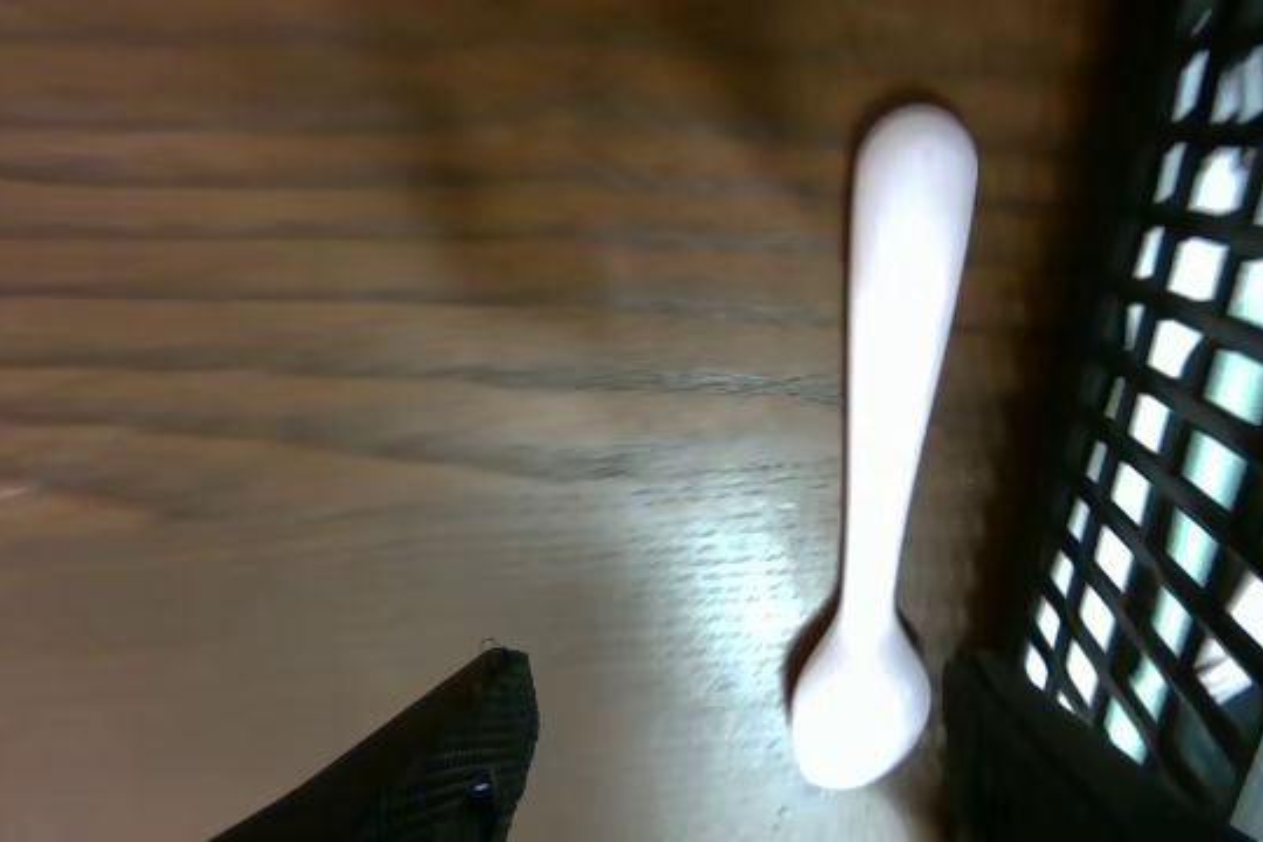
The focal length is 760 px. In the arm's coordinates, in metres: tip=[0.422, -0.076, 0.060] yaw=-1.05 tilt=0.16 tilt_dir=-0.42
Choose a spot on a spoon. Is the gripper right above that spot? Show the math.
Spoon: at (861, 693)
Spot straight below the gripper: (686, 477)
Offset right in the picture ≈ 0.040 m
Offset up in the picture ≈ -0.054 m
Picture right, in the arm's axes = (cos(yaw), sin(yaw)) = (cos(-1.05), sin(-1.05)) = (0.498, -0.867)
Picture up, in the arm's axes = (-sin(yaw), cos(yaw)) = (0.867, 0.498)
Move = offset right × picture right + offset up × picture up = 0.040 × (0.498, -0.867) + (-0.054) × (0.867, 0.498) = (-0.027, -0.062) m
New position = tip + move = (0.422, -0.076) + (-0.027, -0.062) = (0.395, -0.138) m
Distance to move = √((-0.027)² + (-0.062)²) = 0.068 m
Lined up (within 0.02 m)? 0.068 ≥ 0.02, so no
